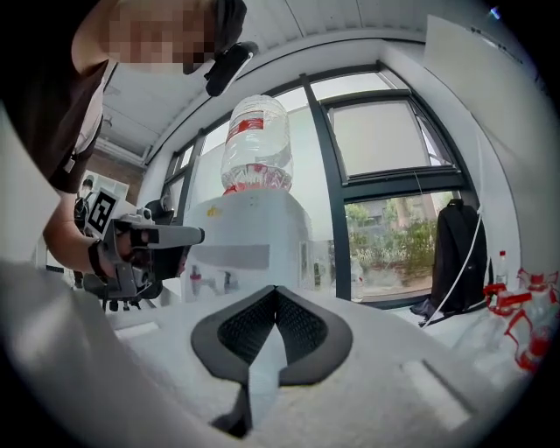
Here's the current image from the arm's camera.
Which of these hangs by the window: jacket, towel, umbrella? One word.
Jacket
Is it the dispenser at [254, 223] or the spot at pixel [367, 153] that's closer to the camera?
The dispenser at [254, 223].
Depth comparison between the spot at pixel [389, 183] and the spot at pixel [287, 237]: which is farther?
The spot at pixel [389, 183].
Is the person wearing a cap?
Yes, a dark cap.
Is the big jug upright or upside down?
Upside down
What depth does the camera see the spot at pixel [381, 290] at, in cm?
57.3 cm.
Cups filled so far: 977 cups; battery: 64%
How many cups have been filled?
977 cups
